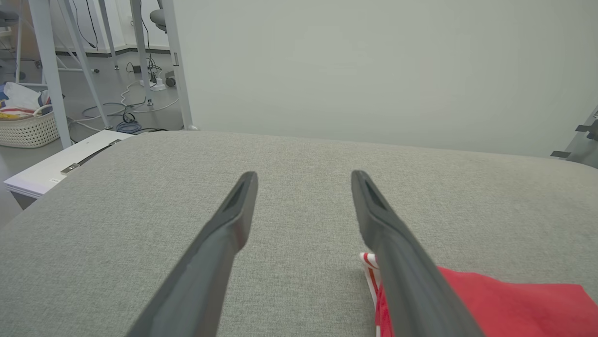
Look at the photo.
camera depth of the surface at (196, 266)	2.5in
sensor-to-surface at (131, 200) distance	11.5in
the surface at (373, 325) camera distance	7.9in
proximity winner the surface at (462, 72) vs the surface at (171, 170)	the surface at (171, 170)
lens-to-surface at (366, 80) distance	24.5in
